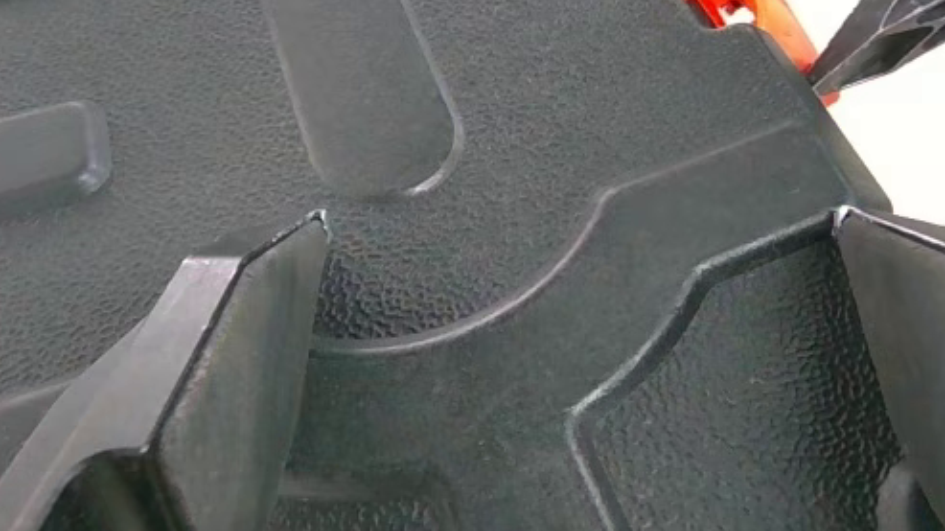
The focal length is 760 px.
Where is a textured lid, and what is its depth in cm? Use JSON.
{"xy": [372, 23], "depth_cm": 13.3}
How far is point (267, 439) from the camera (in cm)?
7.9
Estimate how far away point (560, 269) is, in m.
0.106
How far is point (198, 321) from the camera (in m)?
0.068
